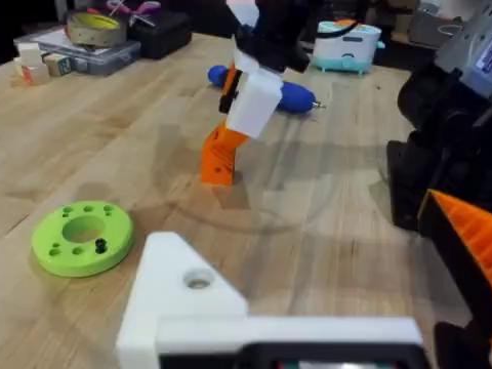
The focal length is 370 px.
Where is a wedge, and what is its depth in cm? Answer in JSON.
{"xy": [218, 153], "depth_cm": 43.6}
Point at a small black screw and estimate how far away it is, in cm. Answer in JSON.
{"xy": [99, 246], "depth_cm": 33.5}
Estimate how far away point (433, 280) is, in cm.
37.4
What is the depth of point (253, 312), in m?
0.324
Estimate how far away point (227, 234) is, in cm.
39.5
